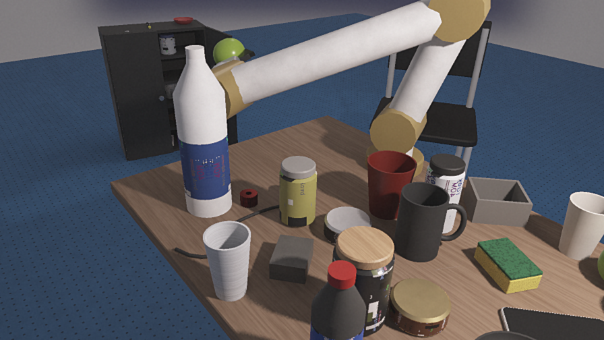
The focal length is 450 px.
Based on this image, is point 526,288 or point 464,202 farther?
point 464,202

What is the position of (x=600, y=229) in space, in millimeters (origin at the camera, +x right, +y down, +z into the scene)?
(485, 96, 722)

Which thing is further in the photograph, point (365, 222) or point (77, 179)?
point (77, 179)

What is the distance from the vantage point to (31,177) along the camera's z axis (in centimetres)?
234.0

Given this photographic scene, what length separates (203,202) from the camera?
0.831m

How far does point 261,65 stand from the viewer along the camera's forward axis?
2.782ft

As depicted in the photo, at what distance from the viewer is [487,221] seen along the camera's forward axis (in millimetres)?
847

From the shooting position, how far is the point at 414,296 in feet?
2.082

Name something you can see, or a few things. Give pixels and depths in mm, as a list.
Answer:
- jar (297,191): 781 mm
- cup (228,260): 616 mm
- bottle (202,137): 765 mm
- block (291,259): 702 mm

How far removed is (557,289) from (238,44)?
32.99 inches

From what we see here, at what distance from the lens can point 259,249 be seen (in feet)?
2.524

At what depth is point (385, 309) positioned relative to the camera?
60.7 cm

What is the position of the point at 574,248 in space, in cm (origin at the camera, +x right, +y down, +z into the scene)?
(46.2, 13.3, 75.7)

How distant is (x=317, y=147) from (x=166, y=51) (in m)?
1.573

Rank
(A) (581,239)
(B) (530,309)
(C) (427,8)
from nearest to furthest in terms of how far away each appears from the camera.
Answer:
1. (B) (530,309)
2. (A) (581,239)
3. (C) (427,8)

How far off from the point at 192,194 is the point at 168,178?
0.556ft

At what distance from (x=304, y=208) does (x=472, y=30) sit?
1.428 feet

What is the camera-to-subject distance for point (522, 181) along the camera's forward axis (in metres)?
2.417
